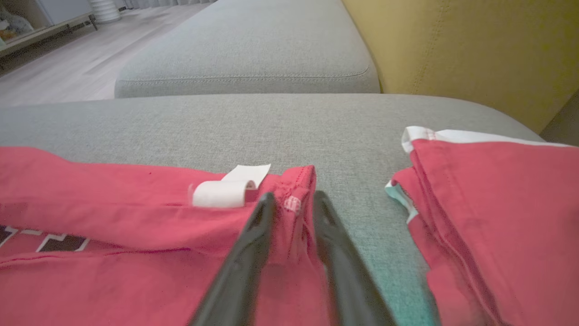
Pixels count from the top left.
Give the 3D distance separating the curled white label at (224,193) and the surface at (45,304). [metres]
Just about 0.100 metres.
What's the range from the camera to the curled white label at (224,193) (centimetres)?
Roughly 10.4 centimetres.
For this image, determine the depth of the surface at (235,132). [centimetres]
Around 21.0 centimetres.
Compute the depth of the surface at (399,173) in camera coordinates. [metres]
Approximately 0.140 metres.
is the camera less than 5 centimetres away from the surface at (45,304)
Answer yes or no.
No
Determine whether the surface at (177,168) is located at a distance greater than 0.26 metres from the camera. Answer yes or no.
No
